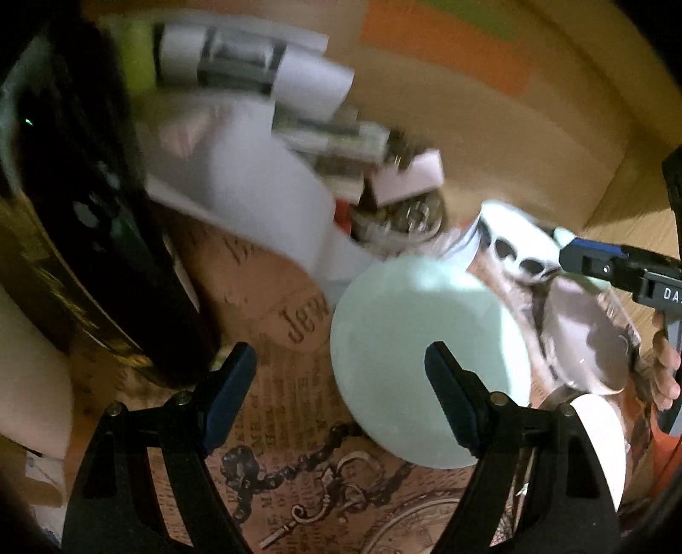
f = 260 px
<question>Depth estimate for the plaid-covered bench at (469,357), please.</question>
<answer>No plaid-covered bench in view, so I can't say.</answer>
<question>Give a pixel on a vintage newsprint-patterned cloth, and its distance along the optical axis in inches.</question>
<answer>(299,426), 5.5 inches</answer>
